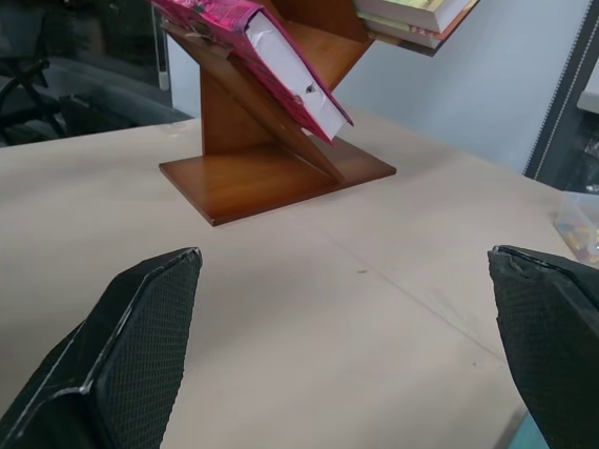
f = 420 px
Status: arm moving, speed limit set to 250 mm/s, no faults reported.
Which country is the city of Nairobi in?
Nairobi is in Kenya.
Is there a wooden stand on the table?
Yes, there is.
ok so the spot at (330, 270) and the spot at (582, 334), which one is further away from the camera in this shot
spot at (330, 270)
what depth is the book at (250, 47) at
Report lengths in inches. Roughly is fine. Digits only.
13
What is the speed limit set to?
250 mm/s
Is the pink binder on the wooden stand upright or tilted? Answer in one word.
Tilted
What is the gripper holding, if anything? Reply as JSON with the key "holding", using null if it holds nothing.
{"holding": null}
